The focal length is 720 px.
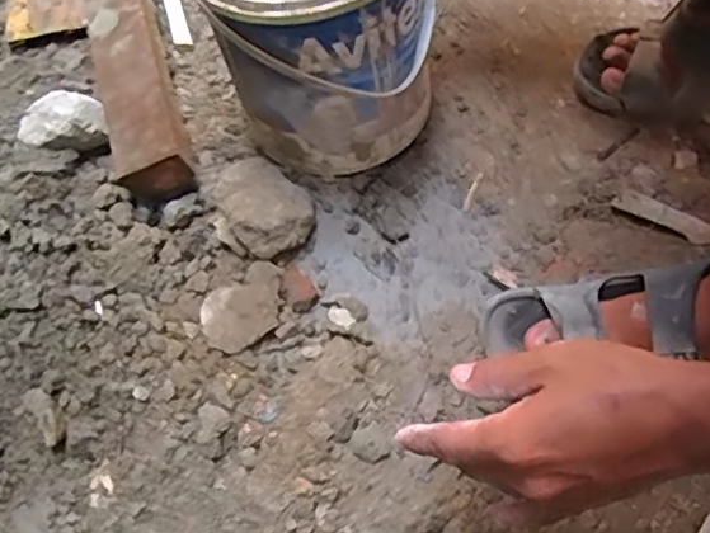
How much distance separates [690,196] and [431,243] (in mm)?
229

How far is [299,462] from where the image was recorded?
528mm

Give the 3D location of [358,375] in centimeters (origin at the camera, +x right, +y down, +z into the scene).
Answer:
(0.3, 8.3, 54.9)

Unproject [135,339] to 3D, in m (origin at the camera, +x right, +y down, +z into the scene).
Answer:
(-0.175, 0.059, 0.582)

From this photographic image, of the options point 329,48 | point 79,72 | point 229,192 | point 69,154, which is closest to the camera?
point 329,48

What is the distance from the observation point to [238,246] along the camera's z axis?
2.039 ft

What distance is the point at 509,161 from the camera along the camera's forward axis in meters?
0.641

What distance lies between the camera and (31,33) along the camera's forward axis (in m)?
0.770

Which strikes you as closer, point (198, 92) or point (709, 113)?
point (709, 113)

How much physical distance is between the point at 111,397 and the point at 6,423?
8.6 centimetres

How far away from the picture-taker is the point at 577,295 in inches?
20.29

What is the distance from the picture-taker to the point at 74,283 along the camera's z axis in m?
0.610

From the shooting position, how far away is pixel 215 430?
21.26 inches

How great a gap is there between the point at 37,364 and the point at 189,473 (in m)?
0.160

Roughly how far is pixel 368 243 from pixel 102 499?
0.292 meters

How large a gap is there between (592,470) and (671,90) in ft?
1.372

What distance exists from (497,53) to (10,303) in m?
0.494

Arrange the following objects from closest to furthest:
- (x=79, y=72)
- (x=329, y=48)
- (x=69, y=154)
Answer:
(x=329, y=48) < (x=69, y=154) < (x=79, y=72)

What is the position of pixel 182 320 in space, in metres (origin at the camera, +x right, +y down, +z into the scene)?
(-0.141, 0.044, 0.594)

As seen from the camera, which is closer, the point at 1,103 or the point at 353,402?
the point at 353,402

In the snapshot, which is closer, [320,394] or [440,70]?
[320,394]

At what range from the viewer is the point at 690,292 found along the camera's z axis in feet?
1.581

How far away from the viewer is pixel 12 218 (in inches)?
25.03
